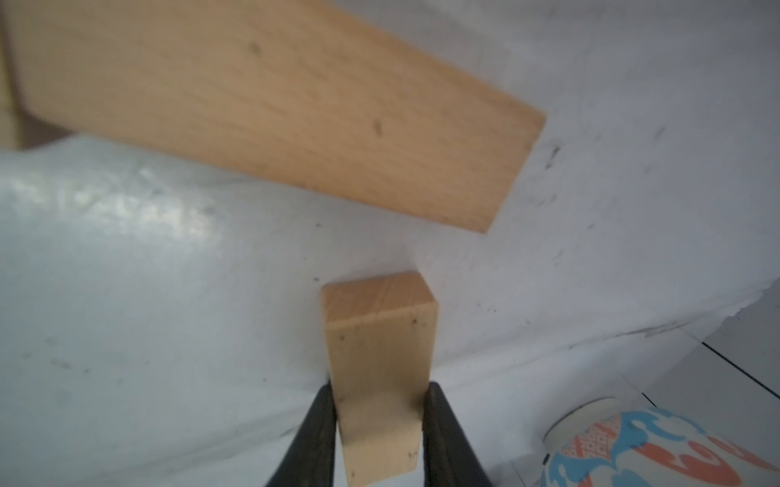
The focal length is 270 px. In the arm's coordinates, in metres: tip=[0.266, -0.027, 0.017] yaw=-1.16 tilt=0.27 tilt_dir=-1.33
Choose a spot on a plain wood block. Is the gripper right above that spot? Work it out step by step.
Plain wood block: at (380, 432)
Going straight down, the gripper lands at: (381, 398)
Error right in the picture ≈ -0.003 m
Error up in the picture ≈ -0.004 m
Picture right, in the arm's axes = (cos(yaw), sin(yaw)) = (cos(-1.16), sin(-1.16)) = (0.399, -0.917)
Picture up, in the arm's axes = (-sin(yaw), cos(yaw)) = (0.917, 0.399)
Move = error right * picture right + error up * picture up = -0.003 * (0.399, -0.917) + (-0.004) * (0.917, 0.399) = (-0.005, 0.001) m
Target = tip + move = (0.266, -0.027) + (-0.005, 0.001) = (0.261, -0.026) m
Distance to move = sqrt((-0.005)^2 + 0.001^2) = 0.005 m
Lined up (within 0.02 m)? 0.005 < 0.02, so yes
